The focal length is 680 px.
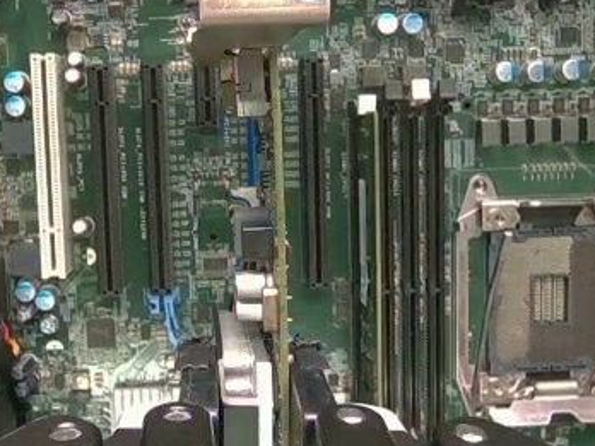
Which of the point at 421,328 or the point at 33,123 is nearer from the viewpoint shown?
the point at 33,123

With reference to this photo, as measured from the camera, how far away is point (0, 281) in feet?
0.826

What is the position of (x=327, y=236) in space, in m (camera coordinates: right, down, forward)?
(0.011, 0.005, 0.274)

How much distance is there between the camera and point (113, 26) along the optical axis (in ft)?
0.821

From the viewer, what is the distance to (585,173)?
0.285m

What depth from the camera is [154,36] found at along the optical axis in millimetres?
253

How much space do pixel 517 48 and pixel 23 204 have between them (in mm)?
205

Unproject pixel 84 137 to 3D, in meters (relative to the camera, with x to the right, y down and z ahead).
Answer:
(-0.083, -0.033, 0.254)

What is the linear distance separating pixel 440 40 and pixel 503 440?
0.193 m

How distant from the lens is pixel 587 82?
0.279 meters

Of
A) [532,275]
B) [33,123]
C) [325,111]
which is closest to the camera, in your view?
[33,123]

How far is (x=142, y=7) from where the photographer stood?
0.251 m

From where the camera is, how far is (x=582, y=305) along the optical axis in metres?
0.293

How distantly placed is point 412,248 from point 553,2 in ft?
0.366

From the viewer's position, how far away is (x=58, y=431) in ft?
0.337

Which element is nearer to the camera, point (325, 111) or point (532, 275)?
point (325, 111)

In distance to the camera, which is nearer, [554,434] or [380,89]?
[380,89]

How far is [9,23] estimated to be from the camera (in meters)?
0.244

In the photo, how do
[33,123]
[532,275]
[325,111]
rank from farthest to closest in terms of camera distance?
[532,275]
[325,111]
[33,123]

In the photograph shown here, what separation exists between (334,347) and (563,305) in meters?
0.095

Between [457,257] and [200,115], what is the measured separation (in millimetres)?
117

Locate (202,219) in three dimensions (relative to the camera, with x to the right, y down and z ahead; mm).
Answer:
(-38, -2, 267)
